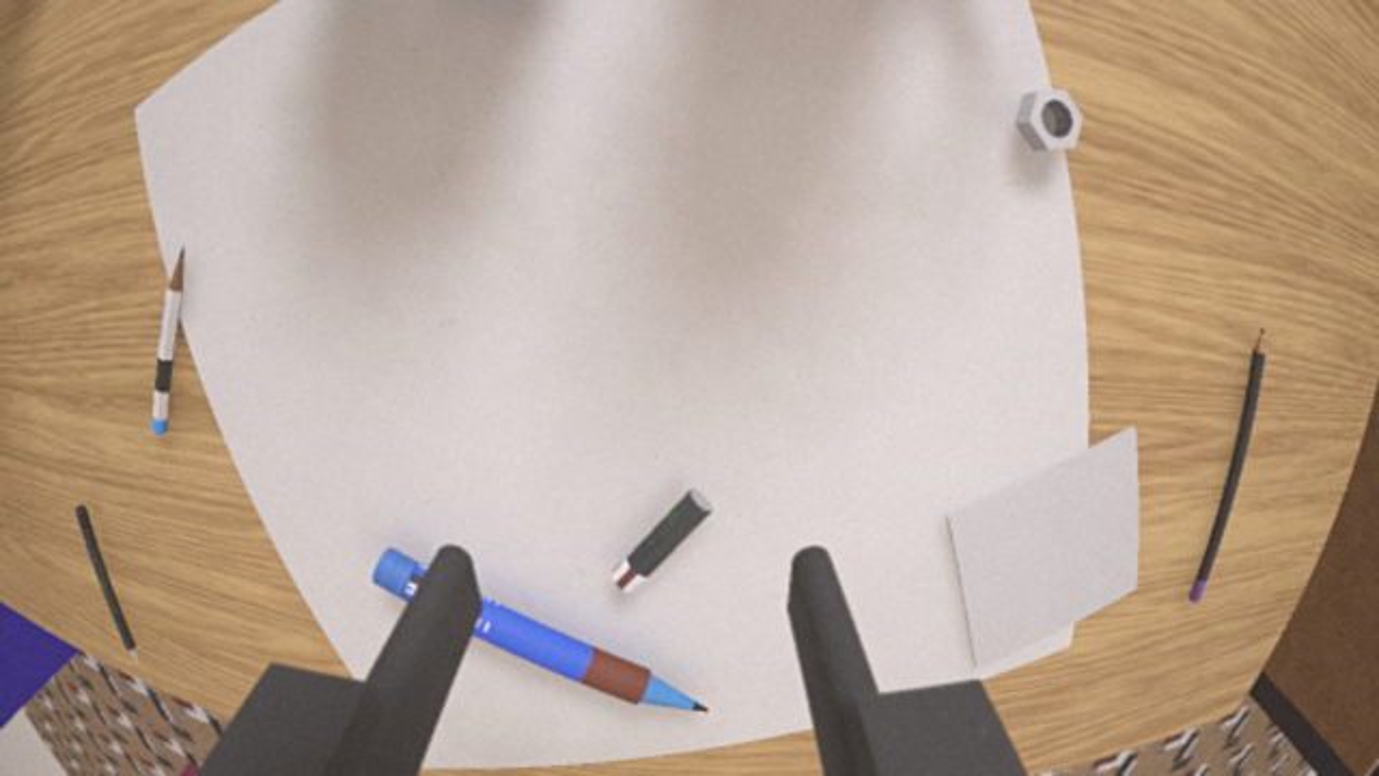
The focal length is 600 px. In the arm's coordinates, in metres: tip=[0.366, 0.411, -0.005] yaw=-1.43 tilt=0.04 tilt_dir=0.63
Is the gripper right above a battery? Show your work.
Battery: at (662, 539)
Going straight down, the gripper lands at: (654, 429)
Error right in the image ≈ 0.002 m
Error up in the image ≈ -0.036 m
Image right, in the arm's axes = (cos(yaw), sin(yaw)) = (cos(-1.43), sin(-1.43)) = (0.140, -0.990)
Image up, in the arm's axes = (-sin(yaw), cos(yaw)) = (0.990, 0.140)
Move = error right × image right + error up × image up = 0.002 × (0.140, -0.990) + (-0.036) × (0.990, 0.140) = (-0.035, -0.007) m
New position = tip + move = (0.366, 0.411) + (-0.035, -0.007) = (0.331, 0.404) m
Distance to move = √((-0.035)² + (-0.007)²) = 0.036 m
Lined up (within 0.02 m)? 0.036 ≥ 0.02, so no
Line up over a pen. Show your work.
Pen: at (1233, 468)
Going straight down, the gripper lands at: (654, 429)
Error right in the image ≈ 0.264 m
Error up in the image ≈ -0.025 m
Image right, in the arm's axes = (cos(yaw), sin(yaw)) = (cos(-1.43), sin(-1.43)) = (0.140, -0.990)
Image up, in the arm's axes = (-sin(yaw), cos(yaw)) = (0.990, 0.140)
Move = error right × image right + error up × image up = 0.264 × (0.140, -0.990) + (-0.025) × (0.990, 0.140) = (0.012, -0.265) m
New position = tip + move = (0.366, 0.411) + (0.012, -0.265) = (0.378, 0.146) m
Distance to move = √(0.012² + (-0.265)²) = 0.265 m
Lined up to begin with (within 0.02 m)? 0.265 ≥ 0.02, so no
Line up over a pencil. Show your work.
Pencil: at (166, 348)
Going straight down, the gripper lands at: (654, 429)
Error right in the image ≈ -0.201 m
Error up in the image ≈ 0.035 m
Image right, in the arm's axes = (cos(yaw), sin(yaw)) = (cos(-1.43), sin(-1.43)) = (0.140, -0.990)
Image up, in the arm's axes = (-sin(yaw), cos(yaw)) = (0.990, 0.140)
Move = error right × image right + error up × image up = -0.201 × (0.140, -0.990) + 0.035 × (0.990, 0.140) = (0.007, 0.204) m
New position = tip + move = (0.366, 0.411) + (0.007, 0.204) = (0.373, 0.615) m
Distance to move = √(0.007² + 0.204²) = 0.204 m
Lined up to begin with (within 0.02 m)? 0.204 ≥ 0.02, so no
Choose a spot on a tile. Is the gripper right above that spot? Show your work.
Tile: at (1048, 548)
Going straight down, the gripper lands at: (654, 429)
Error right in the image ≈ 0.156 m
Error up in the image ≈ -0.053 m
Image right, in the arm's axes = (cos(yaw), sin(yaw)) = (cos(-1.43), sin(-1.43)) = (0.140, -0.990)
Image up, in the arm's axes = (-sin(yaw), cos(yaw)) = (0.990, 0.140)
Move = error right × image right + error up × image up = 0.156 × (0.140, -0.990) + (-0.053) × (0.990, 0.140) = (-0.031, -0.162) m
New position = tip + move = (0.366, 0.411) + (-0.031, -0.162) = (0.335, 0.249) m
Distance to move = √((-0.031)² + (-0.162)²) = 0.165 m
Lined up (within 0.02 m)? 0.165 ≥ 0.02, so no
